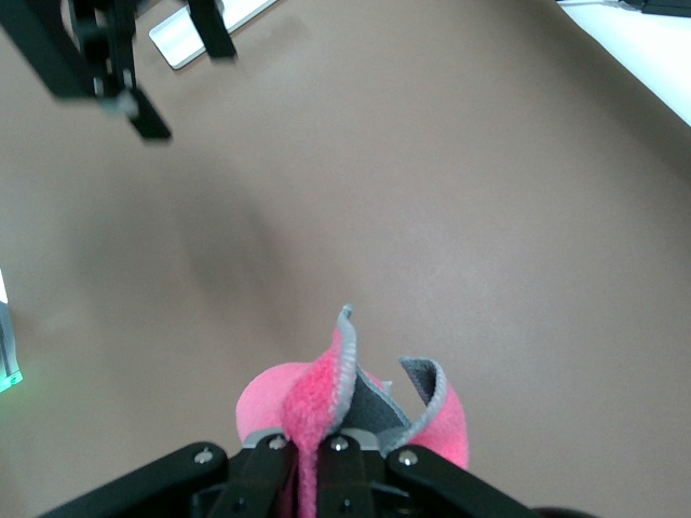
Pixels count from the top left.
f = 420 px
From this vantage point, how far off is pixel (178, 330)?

55.1 cm

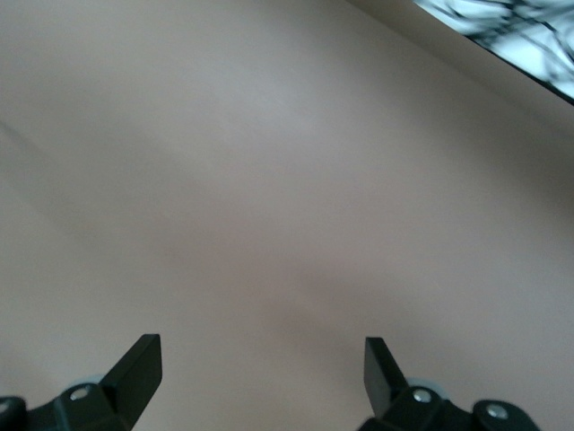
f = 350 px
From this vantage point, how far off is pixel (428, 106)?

46.6 cm

